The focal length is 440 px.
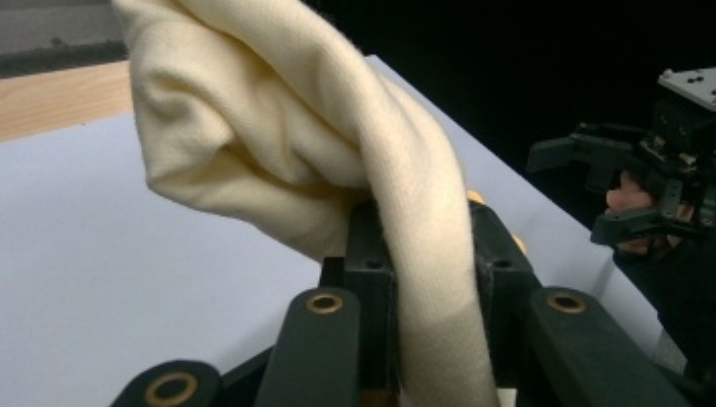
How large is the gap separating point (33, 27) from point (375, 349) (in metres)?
1.701

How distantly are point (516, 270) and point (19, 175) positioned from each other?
367mm

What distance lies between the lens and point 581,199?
0.566 meters

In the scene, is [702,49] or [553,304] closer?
[553,304]

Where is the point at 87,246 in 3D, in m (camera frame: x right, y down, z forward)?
(-0.184, 0.029, 0.304)

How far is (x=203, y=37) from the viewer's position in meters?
0.091

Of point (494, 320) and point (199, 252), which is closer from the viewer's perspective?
point (494, 320)

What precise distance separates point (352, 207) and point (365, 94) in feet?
0.102

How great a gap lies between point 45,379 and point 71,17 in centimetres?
158.2

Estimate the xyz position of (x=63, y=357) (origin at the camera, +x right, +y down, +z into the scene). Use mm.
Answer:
(-169, 88, 255)

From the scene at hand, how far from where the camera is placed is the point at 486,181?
0.530 meters

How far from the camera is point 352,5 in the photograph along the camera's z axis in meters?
1.345

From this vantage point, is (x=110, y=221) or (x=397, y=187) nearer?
(x=397, y=187)

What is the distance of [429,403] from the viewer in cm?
7.6

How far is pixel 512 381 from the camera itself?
0.079 m

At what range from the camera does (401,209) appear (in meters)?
0.077

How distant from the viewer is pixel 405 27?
1248 millimetres

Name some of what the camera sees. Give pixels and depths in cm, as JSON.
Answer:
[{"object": "cloth", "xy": [348, 138], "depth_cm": 8.7}]
